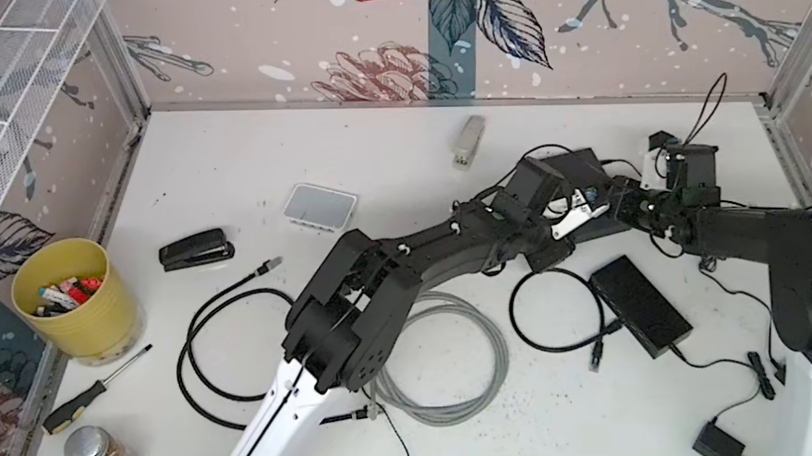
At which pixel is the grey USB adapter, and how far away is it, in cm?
(470, 132), 114.7 cm
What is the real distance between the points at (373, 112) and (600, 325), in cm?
57.2
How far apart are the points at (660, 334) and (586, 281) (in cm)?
12.9
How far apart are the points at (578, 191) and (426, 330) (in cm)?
28.9
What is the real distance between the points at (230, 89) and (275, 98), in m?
0.084
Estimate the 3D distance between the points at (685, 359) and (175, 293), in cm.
73.1
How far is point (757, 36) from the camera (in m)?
1.177
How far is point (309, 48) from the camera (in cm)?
119.4
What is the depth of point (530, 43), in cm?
119.9
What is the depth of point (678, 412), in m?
0.873
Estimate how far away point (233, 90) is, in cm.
125.7
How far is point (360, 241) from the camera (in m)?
0.661
